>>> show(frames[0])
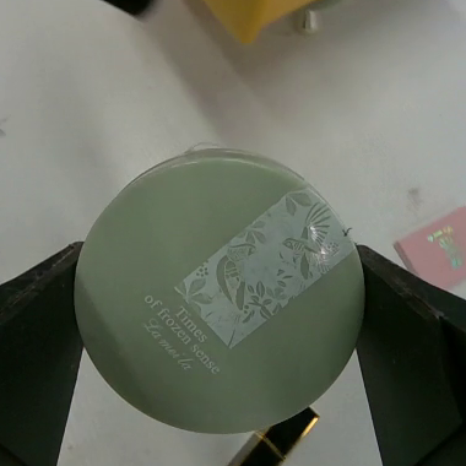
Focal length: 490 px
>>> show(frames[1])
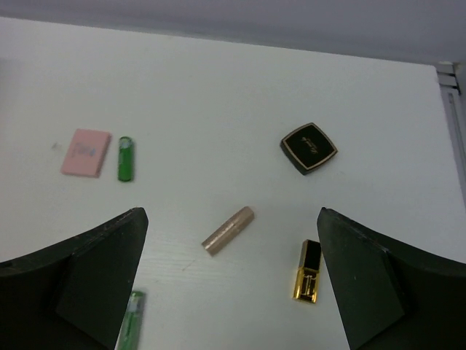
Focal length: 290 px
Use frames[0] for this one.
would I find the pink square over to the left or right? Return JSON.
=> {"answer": "right"}
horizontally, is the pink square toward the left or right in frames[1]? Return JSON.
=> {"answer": "left"}
